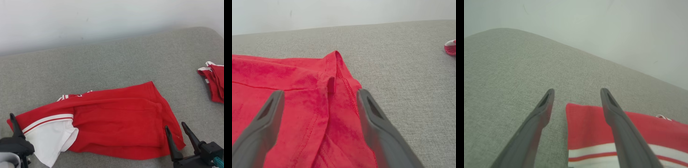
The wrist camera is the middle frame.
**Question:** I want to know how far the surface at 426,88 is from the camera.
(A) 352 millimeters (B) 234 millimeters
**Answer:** (B) 234 millimeters

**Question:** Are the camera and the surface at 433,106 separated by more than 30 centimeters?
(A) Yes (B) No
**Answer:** (B) No

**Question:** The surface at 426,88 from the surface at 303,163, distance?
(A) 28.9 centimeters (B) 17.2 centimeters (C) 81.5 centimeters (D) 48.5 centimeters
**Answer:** (B) 17.2 centimeters

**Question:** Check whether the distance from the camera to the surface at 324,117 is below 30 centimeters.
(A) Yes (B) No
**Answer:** (A) Yes

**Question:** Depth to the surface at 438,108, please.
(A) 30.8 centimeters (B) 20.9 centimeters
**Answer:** (B) 20.9 centimeters

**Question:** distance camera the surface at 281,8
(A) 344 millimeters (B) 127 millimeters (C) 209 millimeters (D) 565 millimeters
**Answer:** (D) 565 millimeters

